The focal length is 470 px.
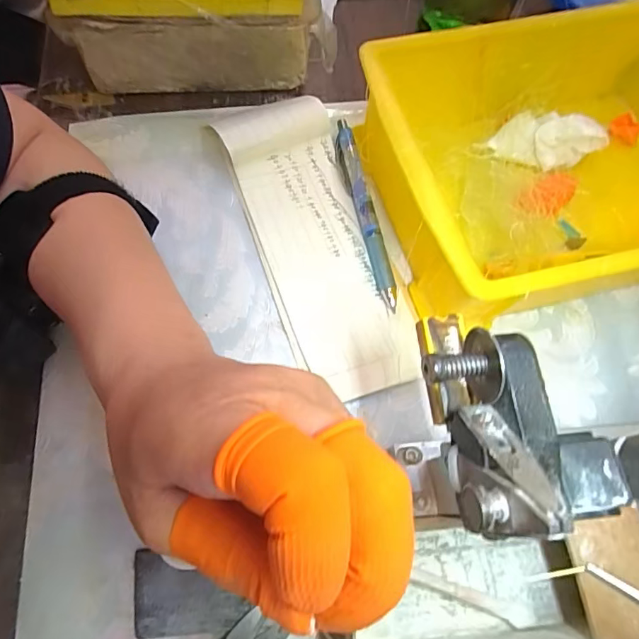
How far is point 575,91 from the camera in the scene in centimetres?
34.3

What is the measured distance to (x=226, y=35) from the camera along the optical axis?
1.023 ft

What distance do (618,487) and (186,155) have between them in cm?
31.2

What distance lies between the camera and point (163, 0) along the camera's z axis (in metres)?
0.274

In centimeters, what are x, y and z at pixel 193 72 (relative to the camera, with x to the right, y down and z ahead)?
(-9.6, -18.6, 33.9)

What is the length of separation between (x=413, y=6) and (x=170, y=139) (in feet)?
0.844

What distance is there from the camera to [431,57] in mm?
300

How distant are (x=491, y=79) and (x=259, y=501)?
1.062 ft

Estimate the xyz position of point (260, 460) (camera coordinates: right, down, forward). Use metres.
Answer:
(-0.013, 0.029, 0.095)

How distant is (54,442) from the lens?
0.246 meters

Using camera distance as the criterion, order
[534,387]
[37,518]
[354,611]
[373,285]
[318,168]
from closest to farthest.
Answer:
[354,611] < [534,387] < [37,518] < [373,285] < [318,168]

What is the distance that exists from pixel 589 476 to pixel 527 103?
27.4 cm

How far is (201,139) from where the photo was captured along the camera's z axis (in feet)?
1.113

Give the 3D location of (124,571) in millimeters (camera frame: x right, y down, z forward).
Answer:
(-99, 125, 227)

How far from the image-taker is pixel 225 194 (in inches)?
12.63

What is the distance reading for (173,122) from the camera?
1.129 feet

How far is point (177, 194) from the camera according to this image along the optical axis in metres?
0.318

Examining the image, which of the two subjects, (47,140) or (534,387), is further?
(47,140)

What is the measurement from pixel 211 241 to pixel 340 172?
0.106 meters

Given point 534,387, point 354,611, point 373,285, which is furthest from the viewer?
point 373,285

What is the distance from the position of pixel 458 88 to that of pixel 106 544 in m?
0.347

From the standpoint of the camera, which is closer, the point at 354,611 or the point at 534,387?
the point at 354,611

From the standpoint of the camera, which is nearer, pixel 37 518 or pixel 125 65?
pixel 37 518
